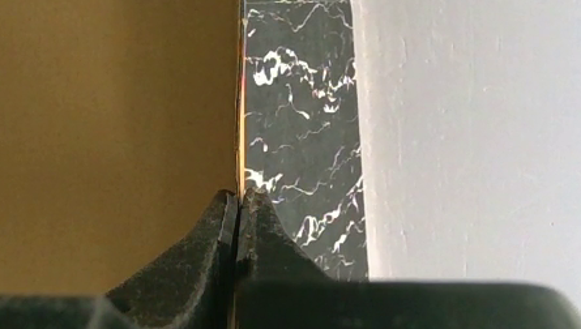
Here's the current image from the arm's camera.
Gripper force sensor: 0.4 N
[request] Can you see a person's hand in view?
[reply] No, there isn't one.
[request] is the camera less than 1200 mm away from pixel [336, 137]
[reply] Yes
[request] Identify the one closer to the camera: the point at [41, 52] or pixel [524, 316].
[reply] pixel [524, 316]
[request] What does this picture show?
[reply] It shows dark gripper fingers at the edge of a brown, cardboard-like sheet, beside a black-and-white marbled strip and a pale surface.
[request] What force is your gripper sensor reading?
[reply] 0.4 N
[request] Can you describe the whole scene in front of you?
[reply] A flat brown surface that looks like cardboard fills the left side, next to a strip of black, marble-patterned material with white veins. On the right is a plain, pale grey or white surface. The dark fingers of my gripper reach in from the bottom, with their tips close to the edge of the brown surface.
